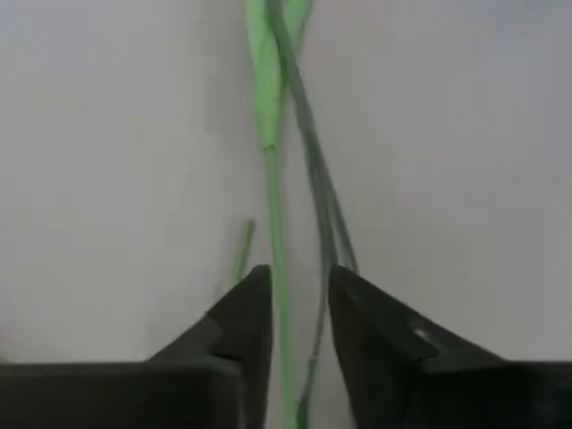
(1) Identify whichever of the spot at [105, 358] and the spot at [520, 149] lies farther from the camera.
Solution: spot at [520, 149]
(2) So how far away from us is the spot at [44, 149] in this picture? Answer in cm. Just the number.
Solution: 17.5
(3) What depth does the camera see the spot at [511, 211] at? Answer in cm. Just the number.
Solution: 18.8
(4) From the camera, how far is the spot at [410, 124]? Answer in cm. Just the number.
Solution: 19.1
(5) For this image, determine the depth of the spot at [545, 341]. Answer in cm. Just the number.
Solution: 17.9
